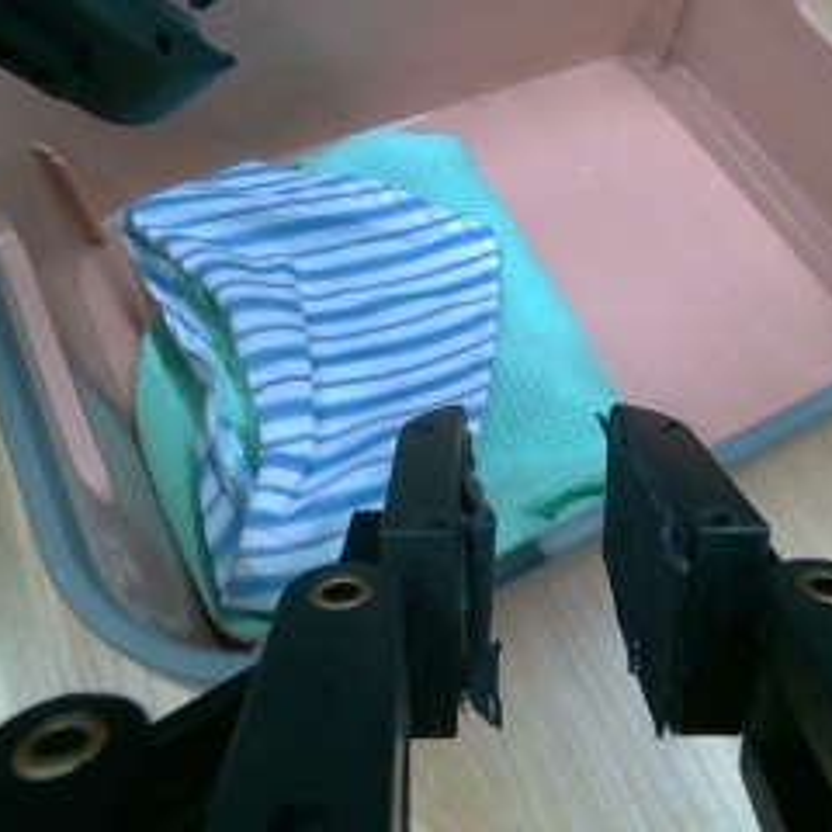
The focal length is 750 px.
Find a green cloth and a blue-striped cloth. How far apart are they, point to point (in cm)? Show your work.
Green cloth: at (539, 442), depth ≈ 20.2 cm
Blue-striped cloth: at (344, 272), depth ≈ 21.4 cm
Difference in the image plane ≈ 7.2 cm
Depth difference = 21.4 − 20.2 = 1.2 cm
Straight-line distance = √(difference in the image plane² + depth difference²) = √(7.2² + 1.2²) = 7.3 cm
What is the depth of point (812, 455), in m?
0.24
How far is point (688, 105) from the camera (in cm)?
30.1
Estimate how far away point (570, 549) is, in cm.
10.6
